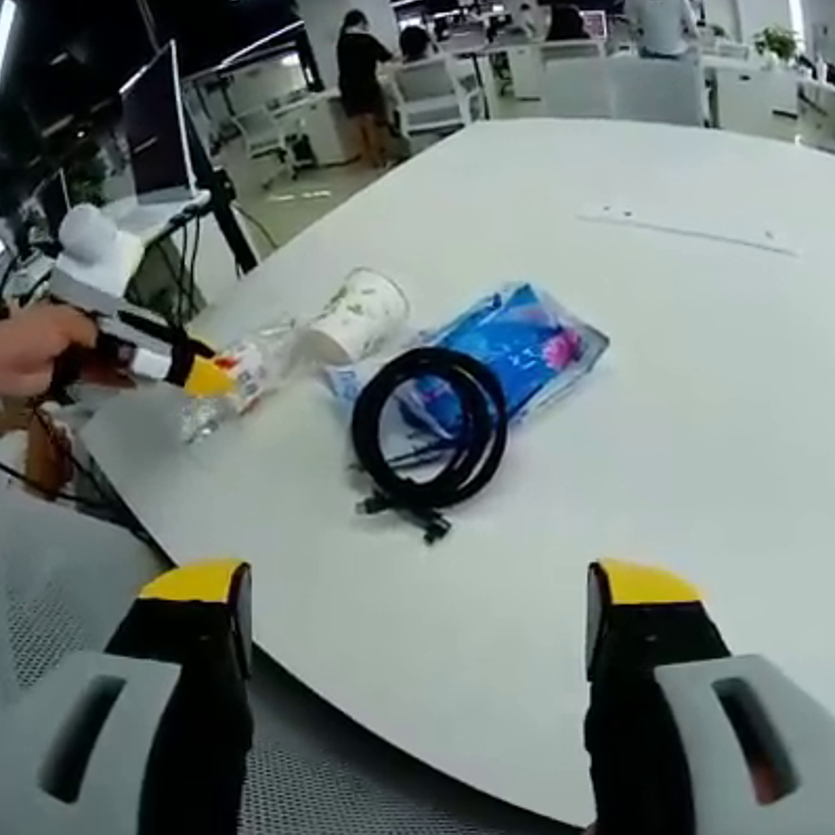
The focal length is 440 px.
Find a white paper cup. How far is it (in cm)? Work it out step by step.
Location: (366, 313)
Edge pixels: (327, 362), (390, 281)
Size in pixels = sqrt((390 - 327)**2 + (362 - 281)**2) = 103 px
True size ~ 9.4 cm
Distance = focal length * true size / size in pixels = 440 * 9.4 / 103 = 40.2 cm
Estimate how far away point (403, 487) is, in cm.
28.0
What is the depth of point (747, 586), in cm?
17.5
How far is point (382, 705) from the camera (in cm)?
19.1
